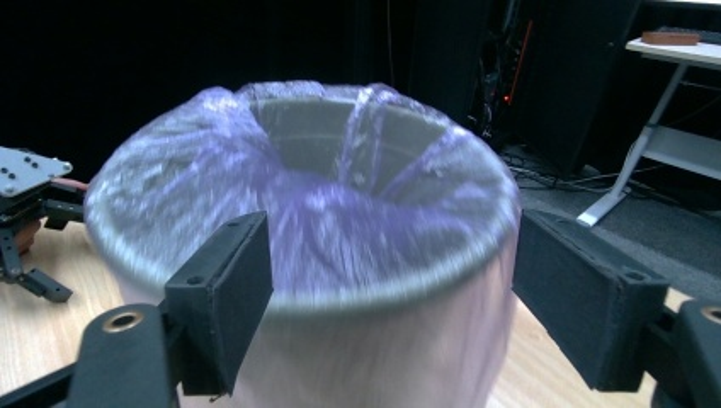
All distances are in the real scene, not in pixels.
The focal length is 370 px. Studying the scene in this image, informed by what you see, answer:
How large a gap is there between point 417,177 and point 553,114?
1.746 metres

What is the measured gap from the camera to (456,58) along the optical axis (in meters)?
1.521

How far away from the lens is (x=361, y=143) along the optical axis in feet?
0.947

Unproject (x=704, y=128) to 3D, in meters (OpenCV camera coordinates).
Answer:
(1.415, -0.315, 1.500)

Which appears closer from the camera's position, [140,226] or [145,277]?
[145,277]

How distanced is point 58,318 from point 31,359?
0.137 feet

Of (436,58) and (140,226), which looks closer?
(140,226)

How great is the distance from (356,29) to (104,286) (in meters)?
1.379

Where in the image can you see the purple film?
(332, 204)

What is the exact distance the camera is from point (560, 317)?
0.081 m

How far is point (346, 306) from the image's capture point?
0.121m

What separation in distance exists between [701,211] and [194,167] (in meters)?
2.198

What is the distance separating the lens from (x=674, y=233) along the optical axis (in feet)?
5.062

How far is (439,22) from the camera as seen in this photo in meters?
1.478

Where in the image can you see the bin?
(306, 255)

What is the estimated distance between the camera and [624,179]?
166.4 cm

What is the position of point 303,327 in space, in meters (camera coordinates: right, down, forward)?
(-0.016, 0.036, 0.108)

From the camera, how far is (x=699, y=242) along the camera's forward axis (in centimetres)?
150.5

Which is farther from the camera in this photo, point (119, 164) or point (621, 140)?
point (621, 140)
